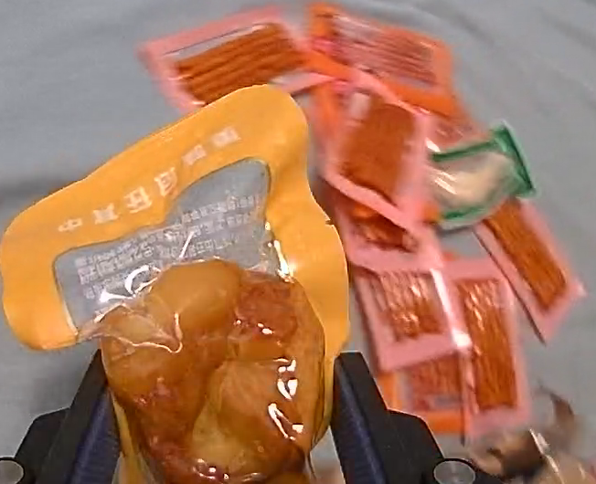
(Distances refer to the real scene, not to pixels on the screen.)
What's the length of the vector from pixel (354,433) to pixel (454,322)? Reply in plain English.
The distance separating pixel (354,433) and pixel (454,322) is roughly 8.8 inches.
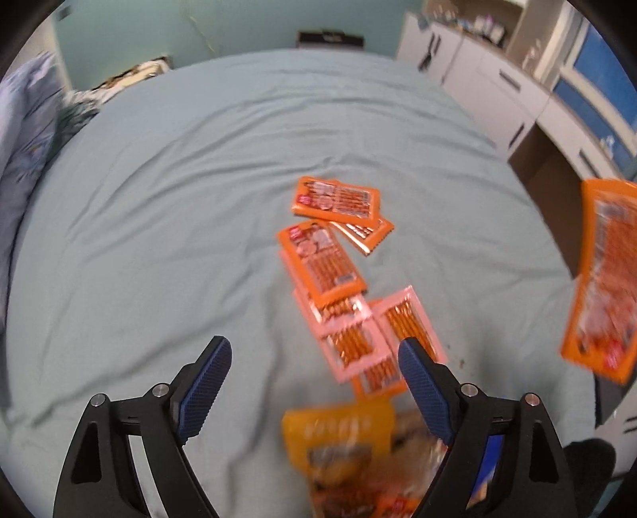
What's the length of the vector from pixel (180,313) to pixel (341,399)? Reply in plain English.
The distance separating pixel (180,313) and pixel (341,399) is roughly 7.5 inches.
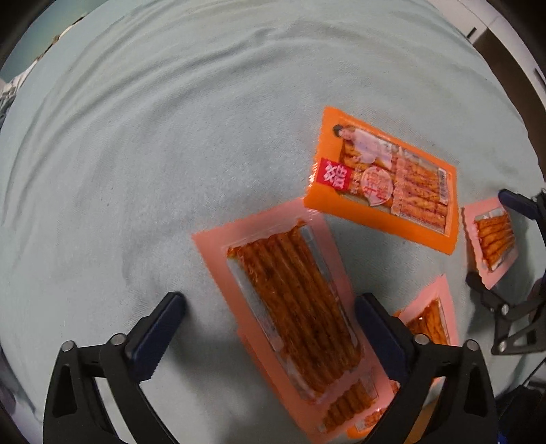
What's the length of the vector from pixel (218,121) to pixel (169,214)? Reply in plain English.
The distance separating pixel (218,121) and pixel (169,214) is roughly 2.2 inches.
